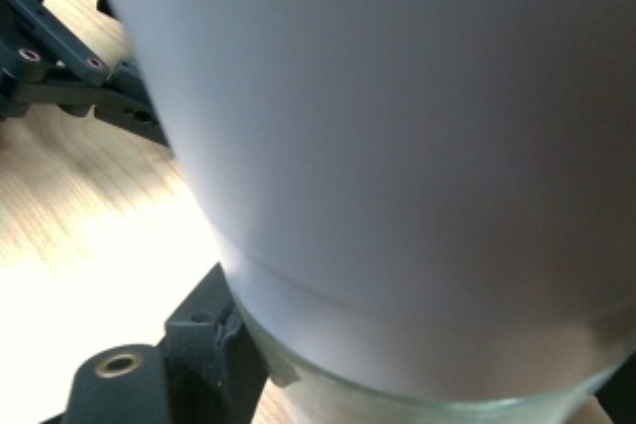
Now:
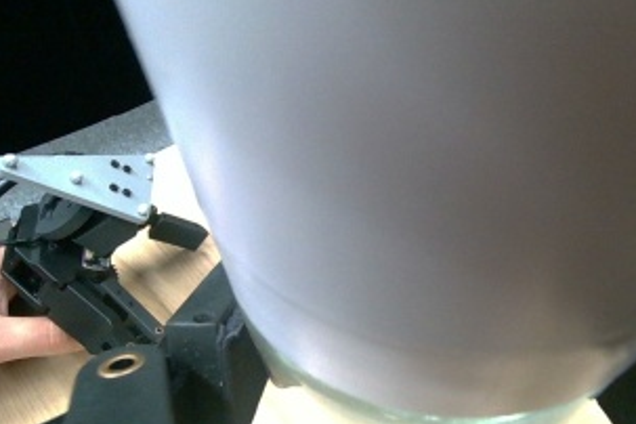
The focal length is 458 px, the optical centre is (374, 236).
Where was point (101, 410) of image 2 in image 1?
on the gripper
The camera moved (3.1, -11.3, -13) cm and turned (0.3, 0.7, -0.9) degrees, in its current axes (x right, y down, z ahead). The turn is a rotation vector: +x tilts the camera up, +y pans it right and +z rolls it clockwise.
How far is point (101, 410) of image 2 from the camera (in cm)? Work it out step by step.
Match in image 1: it moves with the camera, so can't triangulate
Depth ≈ 5.7 cm
